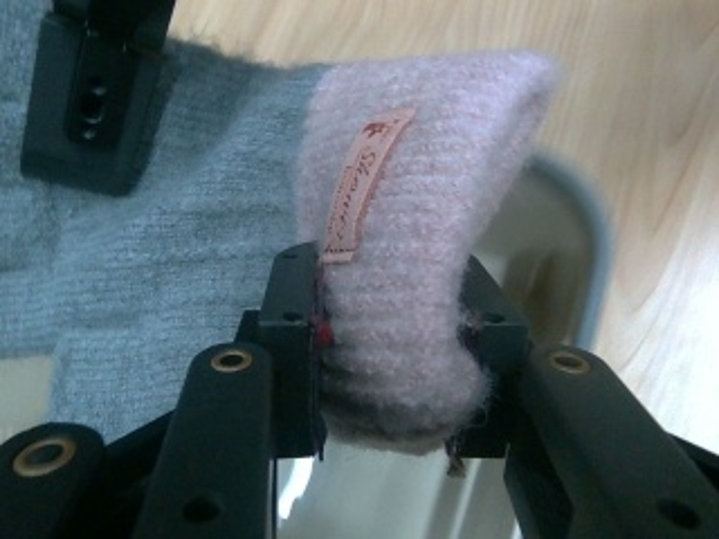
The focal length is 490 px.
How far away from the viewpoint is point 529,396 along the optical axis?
0.072 m

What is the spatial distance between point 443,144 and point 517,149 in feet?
0.054

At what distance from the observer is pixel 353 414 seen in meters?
0.087

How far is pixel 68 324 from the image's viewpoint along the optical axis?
13.0 centimetres

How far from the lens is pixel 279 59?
1.117 ft

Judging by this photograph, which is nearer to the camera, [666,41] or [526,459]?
[526,459]

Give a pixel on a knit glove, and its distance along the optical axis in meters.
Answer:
[187, 259], 0.134 meters

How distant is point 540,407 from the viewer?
0.068 m

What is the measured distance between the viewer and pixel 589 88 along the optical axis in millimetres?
270

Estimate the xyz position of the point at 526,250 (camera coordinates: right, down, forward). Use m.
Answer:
(0.074, -0.008, 0.222)

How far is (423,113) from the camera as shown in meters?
0.091

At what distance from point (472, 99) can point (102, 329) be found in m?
0.112

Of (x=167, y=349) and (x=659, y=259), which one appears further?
(x=659, y=259)

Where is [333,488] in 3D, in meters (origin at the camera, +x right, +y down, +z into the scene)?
(-0.012, 0.102, 0.227)

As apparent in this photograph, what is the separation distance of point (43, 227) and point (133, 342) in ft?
0.130

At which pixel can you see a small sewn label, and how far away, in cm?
[365, 187], 9.0 cm

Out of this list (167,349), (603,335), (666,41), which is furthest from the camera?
(666,41)

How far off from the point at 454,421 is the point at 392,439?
12 millimetres

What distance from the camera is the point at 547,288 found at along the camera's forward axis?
0.226 metres
